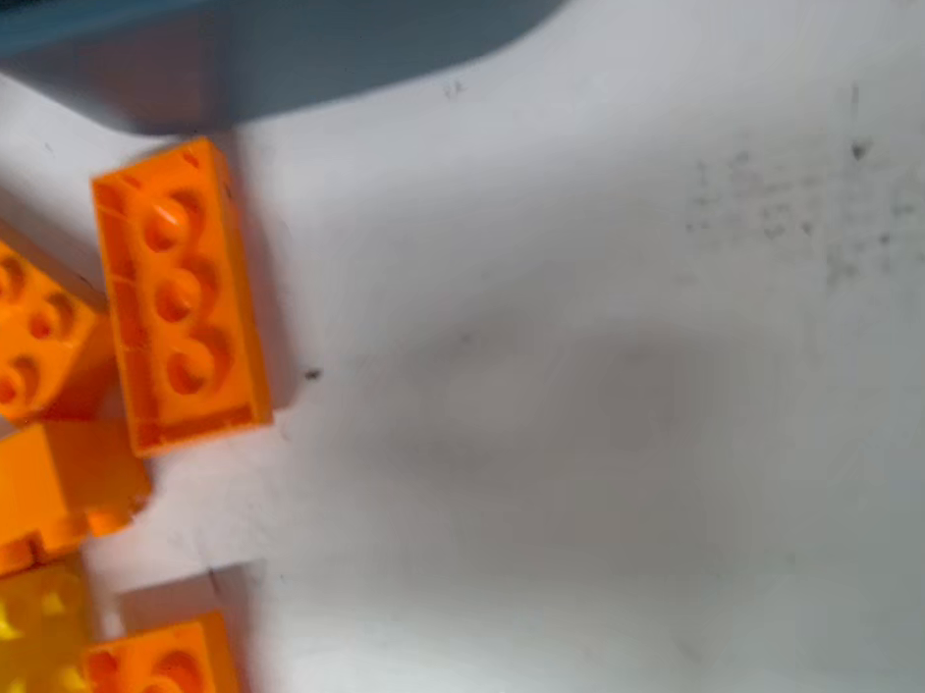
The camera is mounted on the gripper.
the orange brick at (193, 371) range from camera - 16 centimetres
